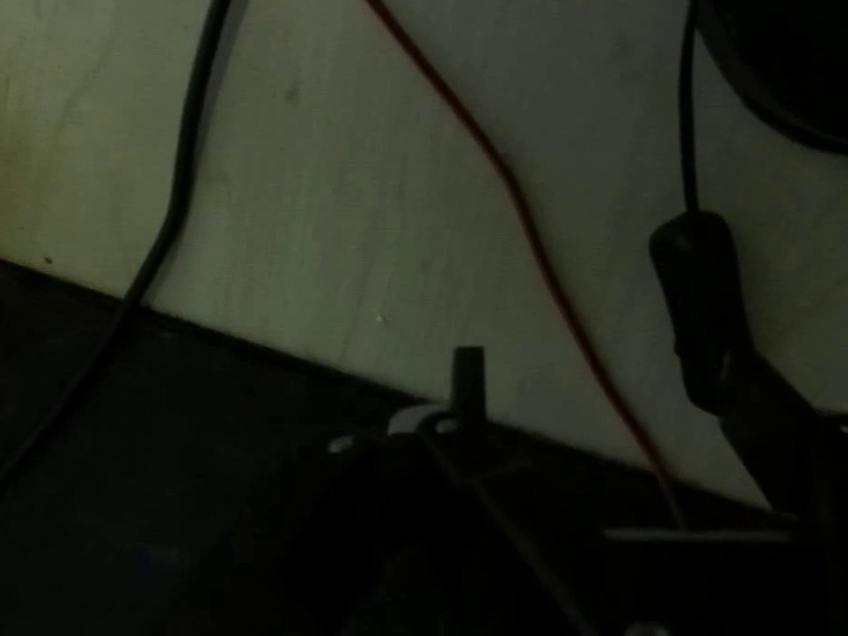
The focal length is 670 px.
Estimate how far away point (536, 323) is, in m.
0.201
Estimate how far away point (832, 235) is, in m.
0.193
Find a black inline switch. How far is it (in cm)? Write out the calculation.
Pixel: (693, 250)
Edges: (672, 322), (742, 304)
Span in the image = sqrt((742 - 672)^2 + (322 - 304)^2) = 72 px
Physical span: about 1.9 cm
Distance from the camera = focal length * physical span / span in the image = 670 * 1.9 / 72 = 17.7 cm
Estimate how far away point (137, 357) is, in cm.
20.5
